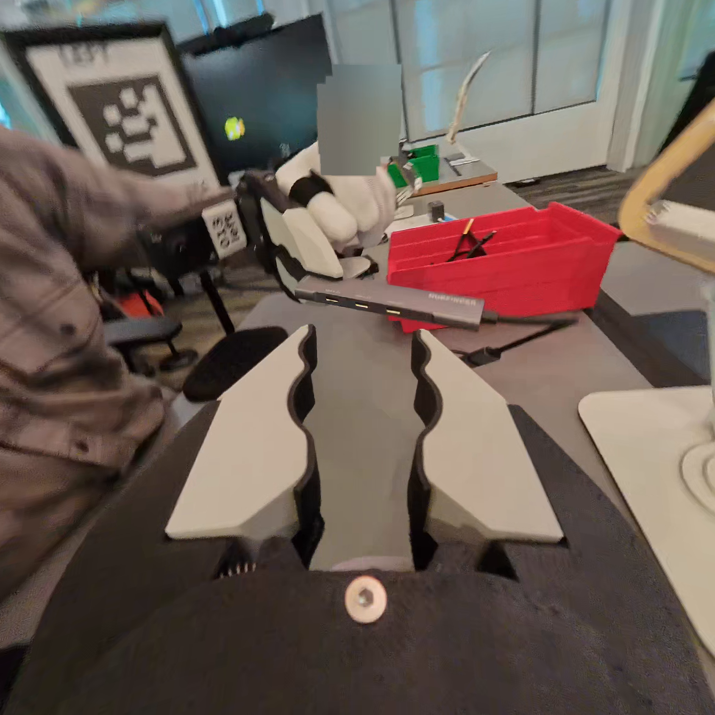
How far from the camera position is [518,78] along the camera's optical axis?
406.4 cm

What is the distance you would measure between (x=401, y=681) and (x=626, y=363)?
0.435 metres

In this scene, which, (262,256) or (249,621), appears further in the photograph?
(262,256)

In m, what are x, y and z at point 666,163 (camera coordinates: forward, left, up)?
(0.256, -0.234, 0.147)

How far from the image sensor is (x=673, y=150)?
0.256 metres

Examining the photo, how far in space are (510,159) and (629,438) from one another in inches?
206.17

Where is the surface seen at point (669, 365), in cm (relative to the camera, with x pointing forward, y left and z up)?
(34.9, -32.8, -0.8)

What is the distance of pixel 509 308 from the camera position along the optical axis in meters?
0.476

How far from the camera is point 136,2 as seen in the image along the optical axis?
4044 mm

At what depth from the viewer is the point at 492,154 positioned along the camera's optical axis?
14.591 feet

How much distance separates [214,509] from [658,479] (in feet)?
1.049

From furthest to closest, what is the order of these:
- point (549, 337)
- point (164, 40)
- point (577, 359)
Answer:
point (164, 40), point (549, 337), point (577, 359)

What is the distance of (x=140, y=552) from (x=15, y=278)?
37.9 centimetres

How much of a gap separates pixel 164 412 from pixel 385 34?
17.194 ft

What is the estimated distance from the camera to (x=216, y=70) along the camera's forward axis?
10.450ft

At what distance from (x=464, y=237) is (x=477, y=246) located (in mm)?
92

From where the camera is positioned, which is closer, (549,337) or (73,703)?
(73,703)

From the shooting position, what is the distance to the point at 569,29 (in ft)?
12.443

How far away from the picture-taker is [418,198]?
1707 mm

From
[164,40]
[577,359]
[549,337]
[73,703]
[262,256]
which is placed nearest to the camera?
[73,703]

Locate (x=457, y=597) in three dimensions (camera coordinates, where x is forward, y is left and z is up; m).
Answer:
(0.049, -0.015, -0.035)

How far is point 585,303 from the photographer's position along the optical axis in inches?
18.20

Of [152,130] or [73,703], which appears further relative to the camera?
[152,130]
